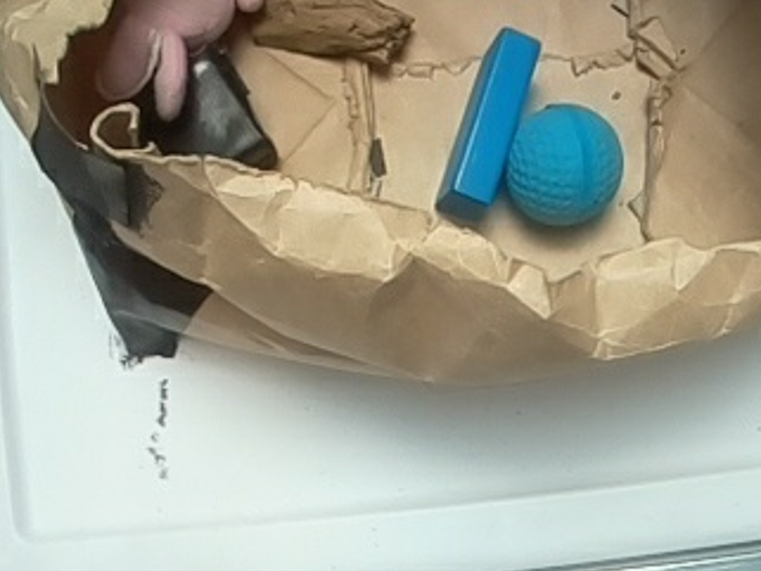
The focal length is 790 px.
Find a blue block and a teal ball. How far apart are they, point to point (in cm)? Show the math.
Blue block: pixel (491, 119), depth: about 26.2 cm
Teal ball: pixel (563, 164), depth: about 25.5 cm
Gap across the image: about 2.8 cm
Depth gap = 26.2 - 25.5 = 0.7 cm
Distance = sqrt(gap across the image^2 + depth gap^2) = sqrt(2.8^2 + 0.7^2) = 2.9 cm
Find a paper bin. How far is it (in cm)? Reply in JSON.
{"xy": [430, 271], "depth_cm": 16.8}
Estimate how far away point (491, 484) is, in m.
0.279
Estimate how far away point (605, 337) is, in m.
0.174
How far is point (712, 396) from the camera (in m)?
0.279
